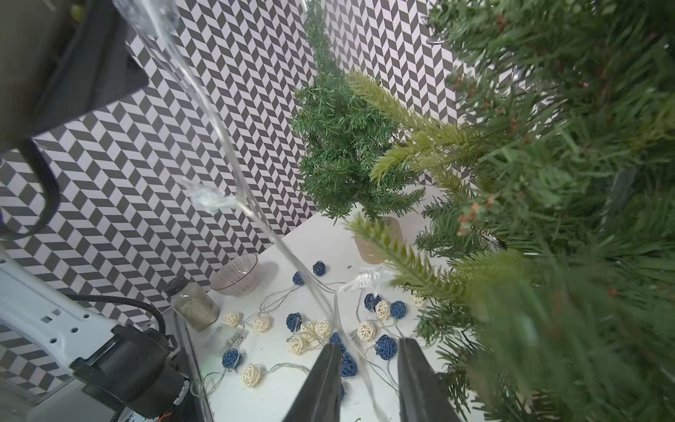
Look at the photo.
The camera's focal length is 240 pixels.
Based on the wrist camera, what up or down move of the end effector aligns it with the foliage at (345, 132)?
up 1.2 inches

How far off is the ball garland at (397, 306) from the hand's fingertips?
12.9 inches

how far forward along the tool axis is the foliage at (345, 132) relative to the finger tips
12.3 inches

